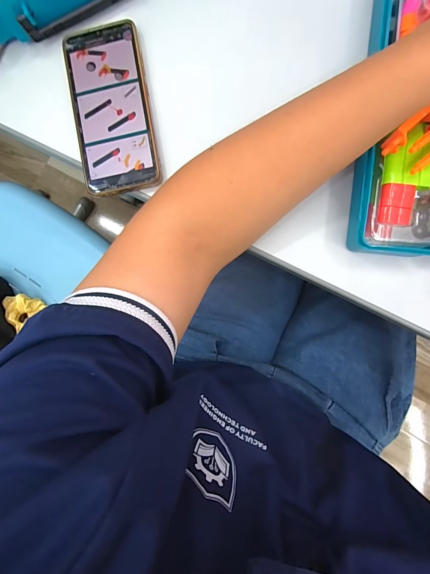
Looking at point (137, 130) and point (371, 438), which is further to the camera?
point (371, 438)

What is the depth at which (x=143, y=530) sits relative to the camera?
107 millimetres

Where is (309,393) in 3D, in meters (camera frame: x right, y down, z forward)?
(0.128, 0.144, 0.384)

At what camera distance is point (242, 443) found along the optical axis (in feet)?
0.746

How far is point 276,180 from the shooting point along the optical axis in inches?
7.68

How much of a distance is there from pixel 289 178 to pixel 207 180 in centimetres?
5.7

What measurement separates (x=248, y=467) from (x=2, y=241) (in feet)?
2.069

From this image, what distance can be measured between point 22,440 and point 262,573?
0.110 meters

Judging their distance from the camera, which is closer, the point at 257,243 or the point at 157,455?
the point at 157,455

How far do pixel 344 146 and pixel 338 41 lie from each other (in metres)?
0.164

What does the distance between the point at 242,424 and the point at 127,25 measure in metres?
0.379

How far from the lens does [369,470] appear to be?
259mm

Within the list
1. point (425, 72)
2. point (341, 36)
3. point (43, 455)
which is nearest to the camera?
point (43, 455)

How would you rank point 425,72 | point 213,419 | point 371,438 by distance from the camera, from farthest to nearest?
1. point 371,438
2. point 213,419
3. point 425,72

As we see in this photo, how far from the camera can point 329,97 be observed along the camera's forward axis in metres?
0.178

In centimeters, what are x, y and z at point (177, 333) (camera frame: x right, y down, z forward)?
(-2.6, 3.2, 20.0)

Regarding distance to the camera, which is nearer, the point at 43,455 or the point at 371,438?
the point at 43,455

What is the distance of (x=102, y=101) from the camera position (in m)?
0.273

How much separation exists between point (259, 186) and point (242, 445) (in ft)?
0.648

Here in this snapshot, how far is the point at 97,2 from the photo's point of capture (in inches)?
10.55

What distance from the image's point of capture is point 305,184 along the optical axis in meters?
0.204

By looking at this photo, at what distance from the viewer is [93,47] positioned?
0.272 meters

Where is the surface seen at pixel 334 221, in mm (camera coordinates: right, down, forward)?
(113, -62, 269)
